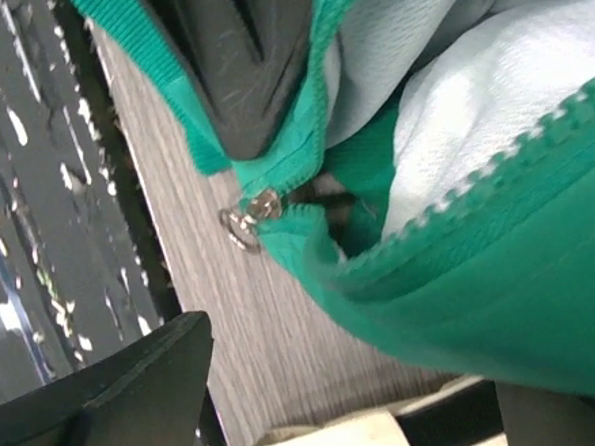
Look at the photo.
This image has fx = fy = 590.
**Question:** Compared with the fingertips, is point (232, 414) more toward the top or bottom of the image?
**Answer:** bottom

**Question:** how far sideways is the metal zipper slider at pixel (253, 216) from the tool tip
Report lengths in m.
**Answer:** left 0.032 m

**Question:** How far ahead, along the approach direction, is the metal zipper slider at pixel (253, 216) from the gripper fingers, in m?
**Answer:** 0.052 m

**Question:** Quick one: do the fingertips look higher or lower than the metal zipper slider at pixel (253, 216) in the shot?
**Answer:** lower

